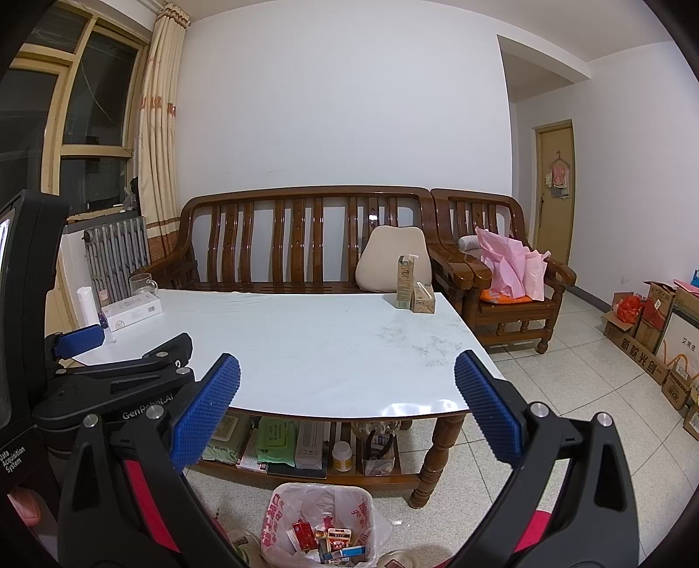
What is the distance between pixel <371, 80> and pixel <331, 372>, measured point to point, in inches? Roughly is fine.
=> Approximately 70 in.
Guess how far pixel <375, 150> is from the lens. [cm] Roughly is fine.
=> Close to 157 cm.
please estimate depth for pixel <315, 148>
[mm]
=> It's 1561 mm away.
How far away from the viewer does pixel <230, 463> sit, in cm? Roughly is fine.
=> Approximately 53 cm.
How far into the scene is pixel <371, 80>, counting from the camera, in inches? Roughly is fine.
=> About 56 in.
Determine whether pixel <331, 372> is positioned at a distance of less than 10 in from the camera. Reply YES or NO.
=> NO
